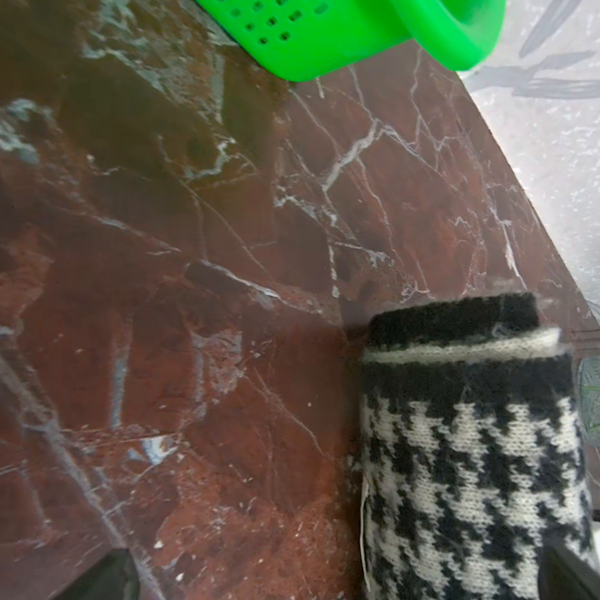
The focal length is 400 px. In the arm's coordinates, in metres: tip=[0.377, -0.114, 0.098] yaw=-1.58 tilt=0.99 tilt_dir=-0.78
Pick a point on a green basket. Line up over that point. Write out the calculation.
Green basket: pixel (305, 30)
Going straight down, the gripper lands at: (174, 511)
Gap right in the image ~ 0.021 m
Gap up in the image ~ 0.181 m
Image right, in the arm's axes = (cos(yaw), sin(yaw)) = (cos(-1.58), sin(-1.58)) = (-0.009, -1.000)
Image up, in the arm's axes = (-sin(yaw), cos(yaw)) = (1.000, -0.009)
Move = gap right * image right + gap up * image up = 0.021 * (-0.009, -1.000) + 0.181 * (1.000, -0.009) = (0.181, -0.023) m
Goal = tip + move = (0.377, -0.114) + (0.181, -0.023) = (0.558, -0.137) m
Length of the move = sqrt(0.181**2 + (-0.023)**2) = 0.182 m
Lined up already (within 0.02 m)? 0.182 >= 0.02, so no
